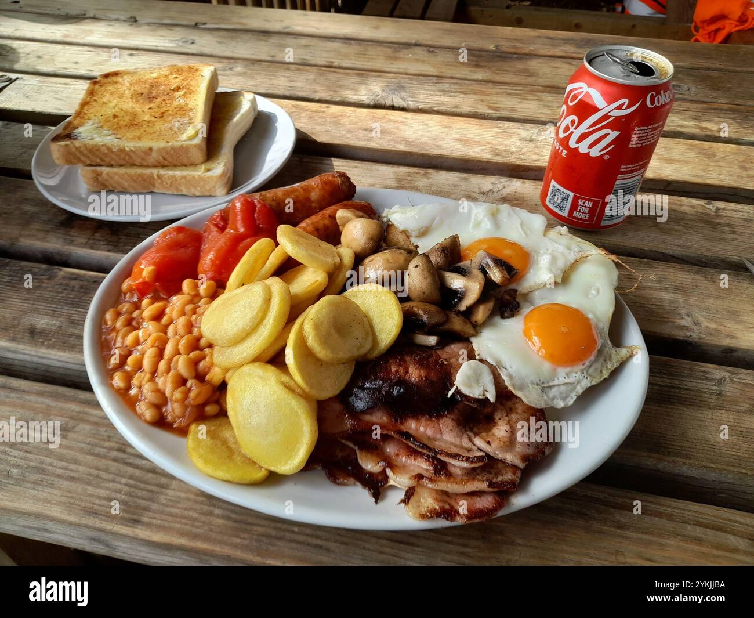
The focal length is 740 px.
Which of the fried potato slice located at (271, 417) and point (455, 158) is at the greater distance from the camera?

point (455, 158)

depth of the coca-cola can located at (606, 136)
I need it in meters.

0.424

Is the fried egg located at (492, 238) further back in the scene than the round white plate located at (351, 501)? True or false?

True.

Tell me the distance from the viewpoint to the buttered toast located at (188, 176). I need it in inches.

19.6

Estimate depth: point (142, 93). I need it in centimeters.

57.2

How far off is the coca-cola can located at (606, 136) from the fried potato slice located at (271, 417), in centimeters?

24.8

